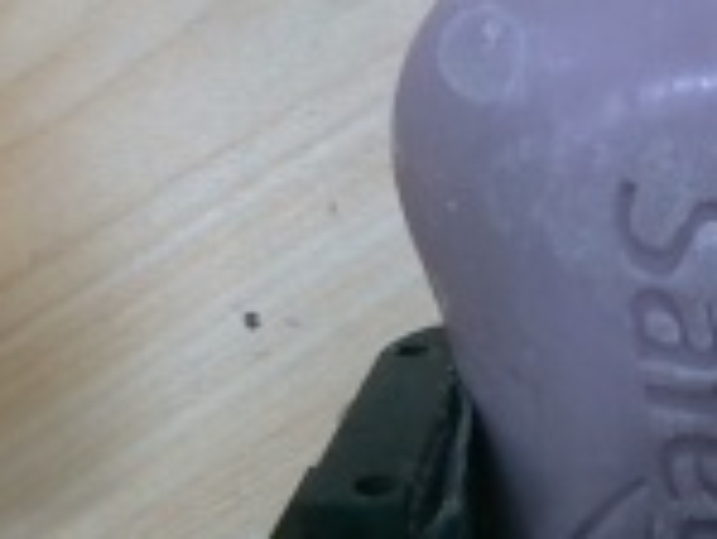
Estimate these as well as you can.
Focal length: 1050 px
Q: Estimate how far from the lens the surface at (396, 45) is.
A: roughly 18.0 cm
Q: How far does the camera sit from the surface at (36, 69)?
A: roughly 19.1 cm
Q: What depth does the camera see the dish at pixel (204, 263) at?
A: not found
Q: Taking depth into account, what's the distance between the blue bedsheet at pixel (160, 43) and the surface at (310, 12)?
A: no blue bedsheet in this image
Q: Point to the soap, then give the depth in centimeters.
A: (709, 377), 6.8 cm
